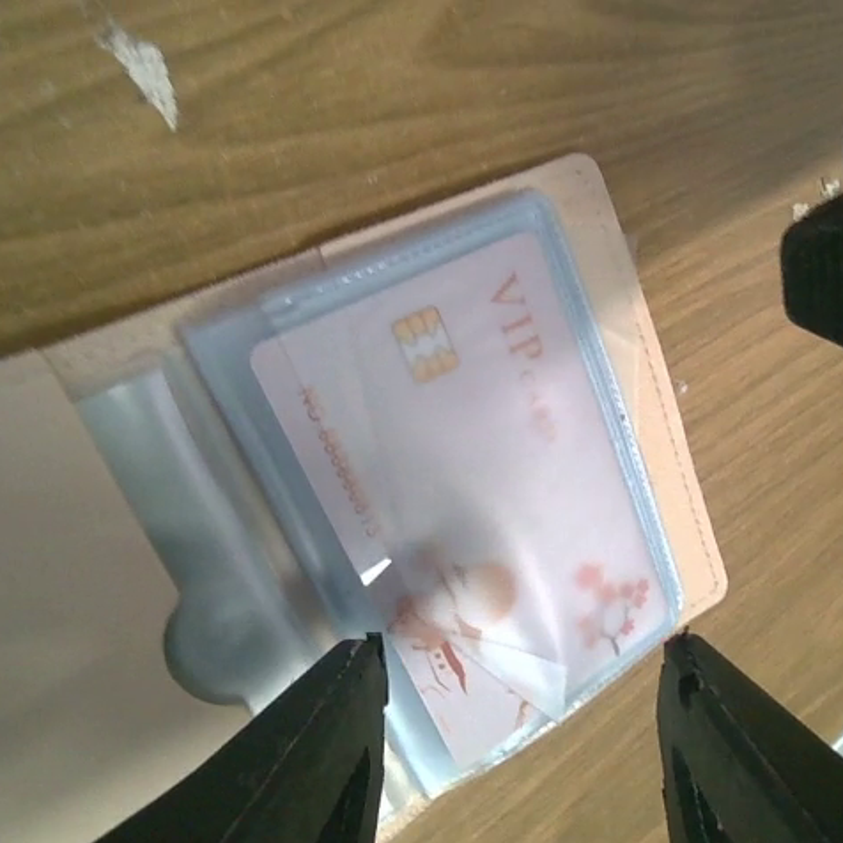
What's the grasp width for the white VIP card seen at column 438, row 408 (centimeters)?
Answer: 5.4 centimeters
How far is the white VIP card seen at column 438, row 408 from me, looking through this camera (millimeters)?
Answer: 124 millimeters
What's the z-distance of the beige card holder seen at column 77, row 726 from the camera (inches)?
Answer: 4.3 inches
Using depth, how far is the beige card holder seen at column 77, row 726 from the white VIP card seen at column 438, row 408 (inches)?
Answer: 3.0 inches
